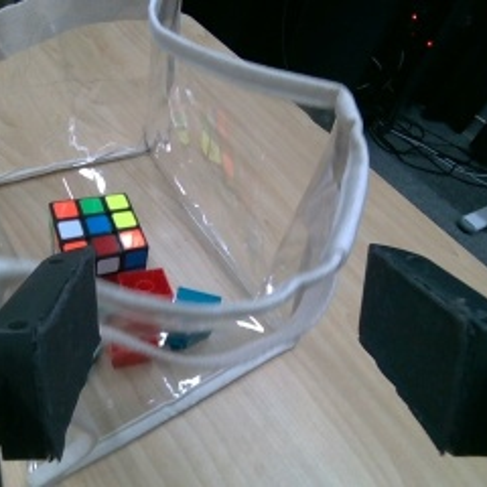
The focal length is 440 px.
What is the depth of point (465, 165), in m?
1.81
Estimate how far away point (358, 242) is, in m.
0.43
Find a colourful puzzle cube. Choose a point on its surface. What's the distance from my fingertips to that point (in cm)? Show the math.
Where the fingertips would meet: pixel (227, 269), depth ≈ 11.2 cm
Colourful puzzle cube: pixel (96, 222), depth ≈ 29.7 cm
Ahead = object depth - fingertip depth = 29.7 - 11.2 = 18.5 cm
Right of the fingertips ≈ -7.3 cm
Down from the fingertips ≈ -2.1 cm
Straight-line distance = √(ahead² + right² + down²) = √(18.5² + (-7.3)² + (-2.1)²) = 20.0 cm
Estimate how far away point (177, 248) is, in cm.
37.3
